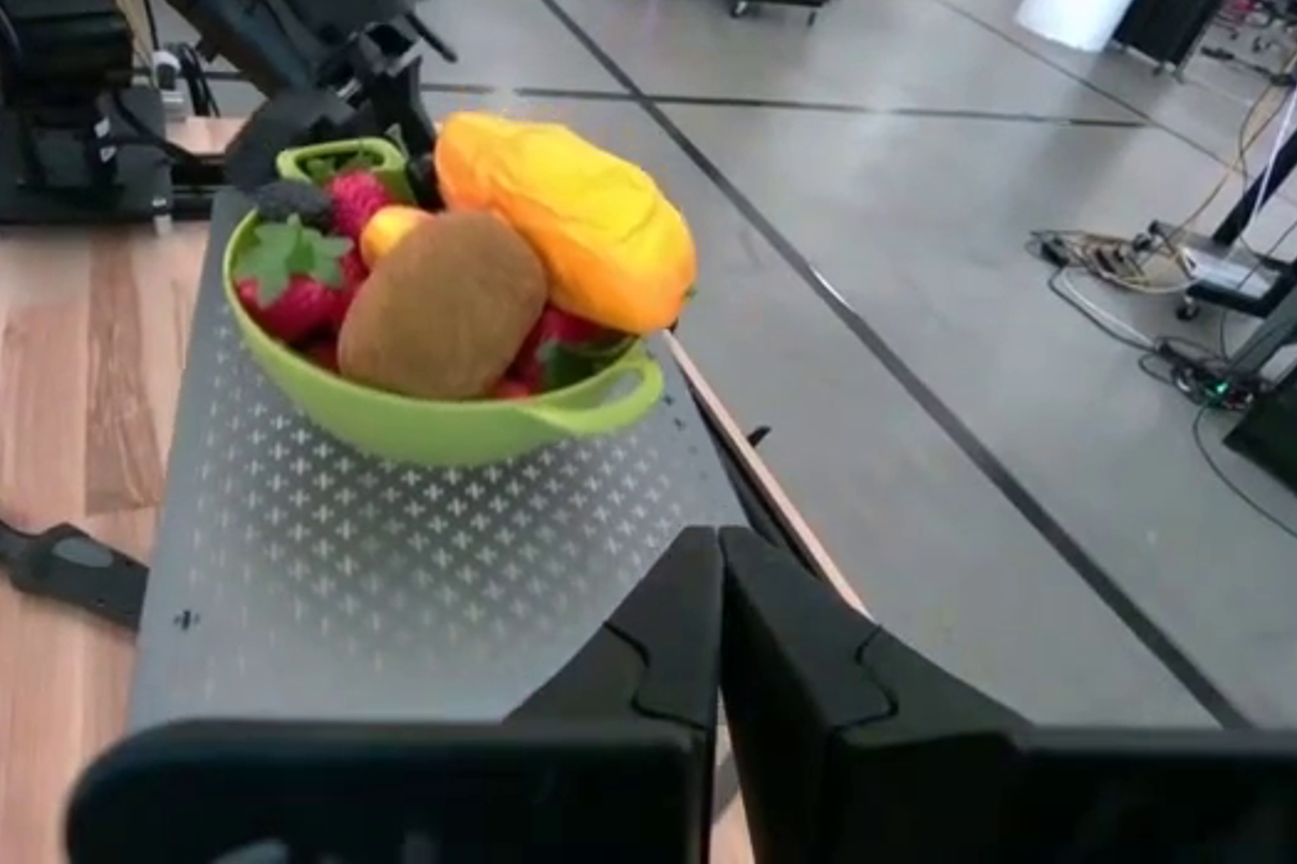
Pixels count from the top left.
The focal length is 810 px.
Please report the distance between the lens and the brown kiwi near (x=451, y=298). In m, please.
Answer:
0.244 m
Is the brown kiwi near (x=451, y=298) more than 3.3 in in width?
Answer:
No
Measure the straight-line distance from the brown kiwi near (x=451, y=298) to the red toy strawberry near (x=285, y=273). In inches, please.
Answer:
2.6 in
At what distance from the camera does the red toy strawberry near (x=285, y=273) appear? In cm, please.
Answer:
26.6 cm
